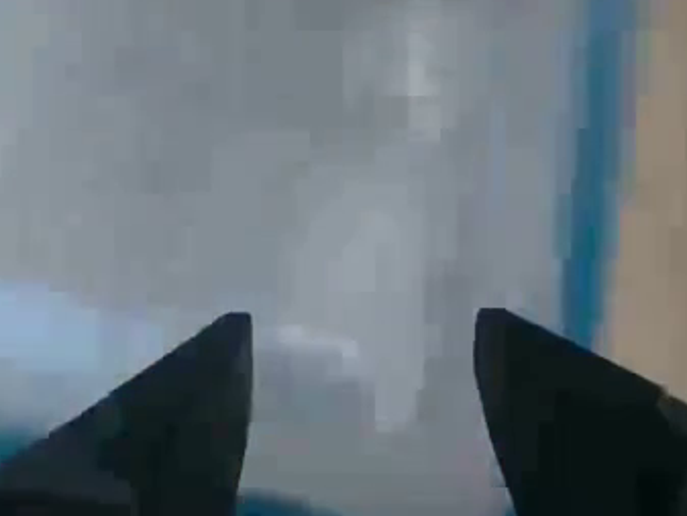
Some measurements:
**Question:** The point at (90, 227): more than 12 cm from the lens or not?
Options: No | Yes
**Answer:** Yes

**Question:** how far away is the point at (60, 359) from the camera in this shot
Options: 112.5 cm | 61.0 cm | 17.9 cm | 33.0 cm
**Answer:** 17.9 cm

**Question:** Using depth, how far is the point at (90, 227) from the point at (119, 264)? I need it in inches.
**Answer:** 0.6 in

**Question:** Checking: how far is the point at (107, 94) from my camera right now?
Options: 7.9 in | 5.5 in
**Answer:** 7.9 in

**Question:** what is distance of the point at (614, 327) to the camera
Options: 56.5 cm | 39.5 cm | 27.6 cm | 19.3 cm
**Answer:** 19.3 cm

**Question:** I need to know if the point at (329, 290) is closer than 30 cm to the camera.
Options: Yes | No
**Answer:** Yes

